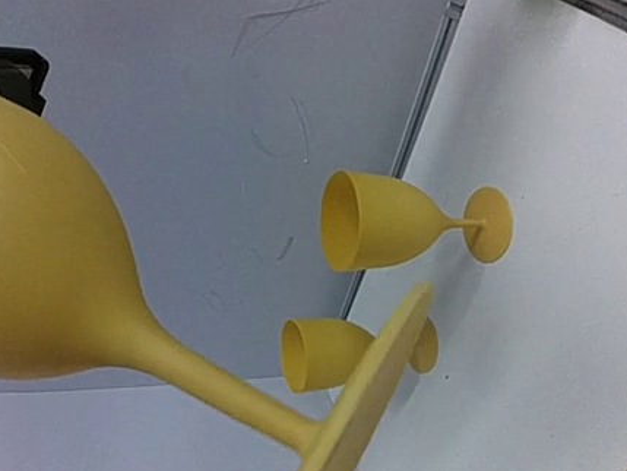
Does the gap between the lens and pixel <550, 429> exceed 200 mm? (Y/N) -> Y.
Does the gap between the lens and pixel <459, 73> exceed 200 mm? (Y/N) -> Y.
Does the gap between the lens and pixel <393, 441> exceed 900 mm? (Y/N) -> N.
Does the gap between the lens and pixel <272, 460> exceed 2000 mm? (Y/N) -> N.
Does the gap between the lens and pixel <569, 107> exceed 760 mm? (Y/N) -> N.
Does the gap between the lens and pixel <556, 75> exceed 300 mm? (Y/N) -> Y.
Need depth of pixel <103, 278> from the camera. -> 91 mm.
